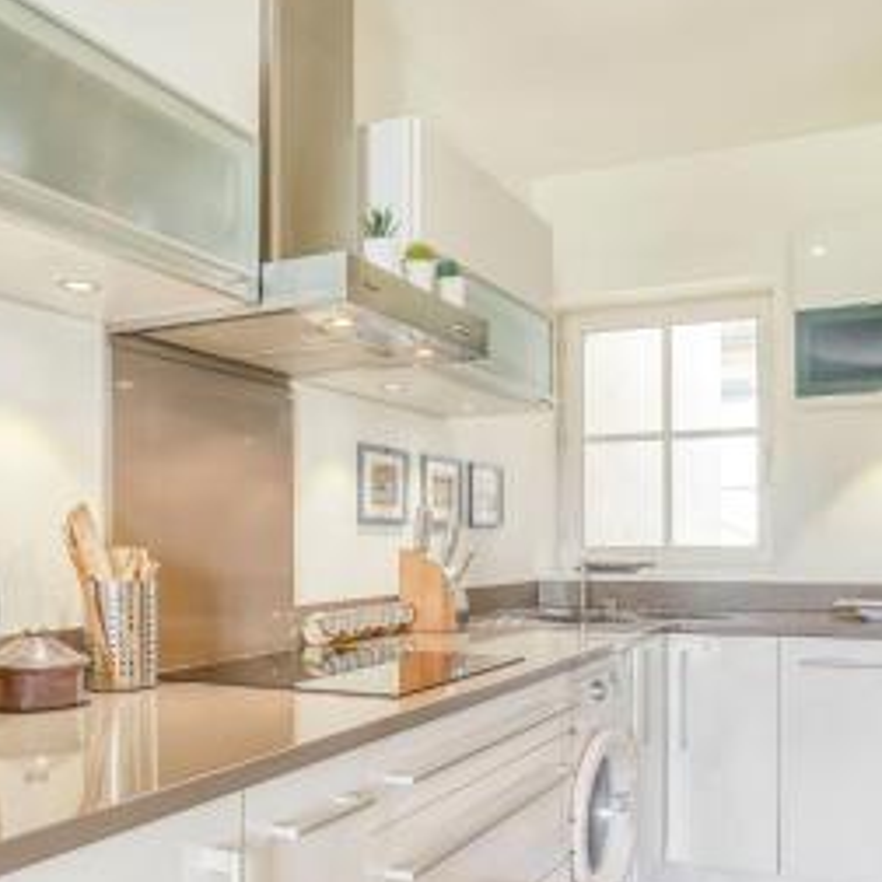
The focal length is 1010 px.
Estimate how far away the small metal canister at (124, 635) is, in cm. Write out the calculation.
Edge pixels: (124, 578), (124, 692)
Real size ≈ 19.7 cm
Size in the image = 692 - 578 = 114 px
Depth = focal length × real size / size in the image = 1010 × 19.7 / 114 = 174.5 cm
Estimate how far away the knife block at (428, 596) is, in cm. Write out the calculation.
Edge pixels: (422, 549), (422, 634)
Real size ≈ 24.1 cm
Size in the image = 634 - 549 = 85 px
Depth = focal length × real size / size in the image = 1010 × 24.1 / 85 = 286.4 cm
